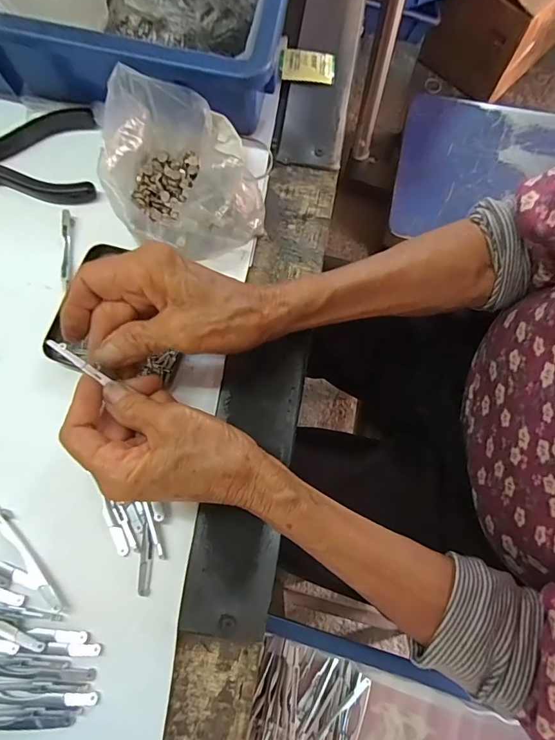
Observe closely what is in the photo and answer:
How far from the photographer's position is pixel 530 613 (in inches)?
9.21

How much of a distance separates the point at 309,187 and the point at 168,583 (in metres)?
0.32

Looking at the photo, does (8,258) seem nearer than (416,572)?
No

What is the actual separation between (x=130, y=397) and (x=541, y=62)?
1.69m

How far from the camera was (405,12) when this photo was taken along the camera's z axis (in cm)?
115.6

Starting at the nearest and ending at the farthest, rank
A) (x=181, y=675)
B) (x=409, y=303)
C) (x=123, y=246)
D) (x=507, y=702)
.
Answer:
(x=507, y=702) < (x=181, y=675) < (x=409, y=303) < (x=123, y=246)

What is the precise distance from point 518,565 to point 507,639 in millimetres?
71

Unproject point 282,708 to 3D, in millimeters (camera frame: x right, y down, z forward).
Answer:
(4, 317, 371)

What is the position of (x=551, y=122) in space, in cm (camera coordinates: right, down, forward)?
(66.6, -58.3, 112.1)

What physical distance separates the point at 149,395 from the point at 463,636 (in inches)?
8.88

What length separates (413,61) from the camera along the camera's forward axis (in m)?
1.43

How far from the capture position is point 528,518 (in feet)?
0.88

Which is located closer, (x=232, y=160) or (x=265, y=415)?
(x=265, y=415)

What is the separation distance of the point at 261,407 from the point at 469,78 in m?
1.39

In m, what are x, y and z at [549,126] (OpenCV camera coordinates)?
(0.659, -0.571, 1.117)

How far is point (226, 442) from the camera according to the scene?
0.23 metres

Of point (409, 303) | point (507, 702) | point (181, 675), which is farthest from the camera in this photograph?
point (409, 303)

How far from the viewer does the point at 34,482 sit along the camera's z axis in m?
0.30

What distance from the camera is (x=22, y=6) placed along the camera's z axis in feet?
1.26

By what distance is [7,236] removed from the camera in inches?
14.38

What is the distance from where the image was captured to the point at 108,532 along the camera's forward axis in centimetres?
27.9

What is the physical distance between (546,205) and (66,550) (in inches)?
14.75

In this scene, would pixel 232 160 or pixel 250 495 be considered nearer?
pixel 250 495
